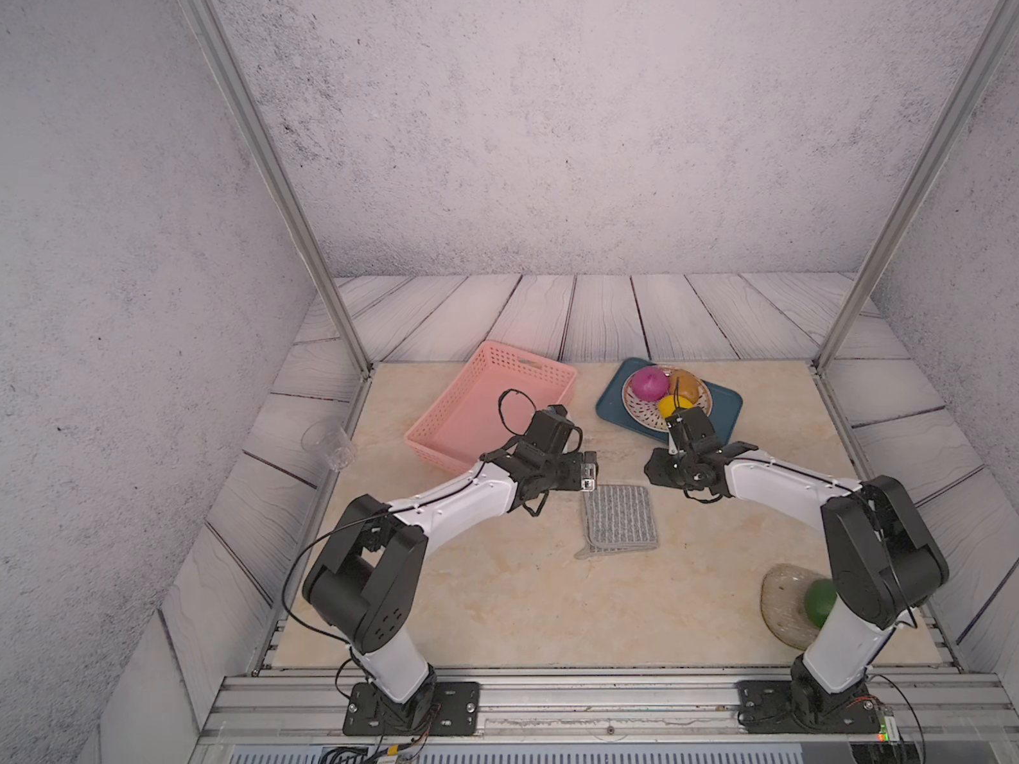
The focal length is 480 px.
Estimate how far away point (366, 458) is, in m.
1.061
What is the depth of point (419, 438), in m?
1.033
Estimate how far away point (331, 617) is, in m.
0.468
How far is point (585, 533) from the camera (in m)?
0.921
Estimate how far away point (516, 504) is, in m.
0.662
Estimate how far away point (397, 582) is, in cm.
45.8
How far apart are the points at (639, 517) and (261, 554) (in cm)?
69.0
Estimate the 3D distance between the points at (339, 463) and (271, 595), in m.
0.274
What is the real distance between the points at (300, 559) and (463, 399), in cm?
69.9
